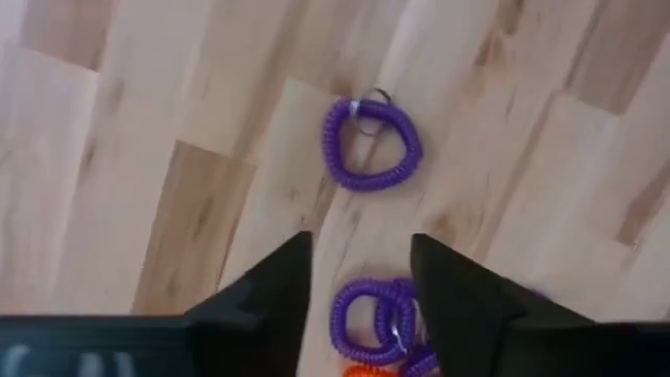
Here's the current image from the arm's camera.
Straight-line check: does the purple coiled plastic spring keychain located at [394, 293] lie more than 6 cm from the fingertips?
Yep

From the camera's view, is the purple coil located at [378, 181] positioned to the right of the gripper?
Yep

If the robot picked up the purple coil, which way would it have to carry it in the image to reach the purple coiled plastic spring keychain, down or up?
down

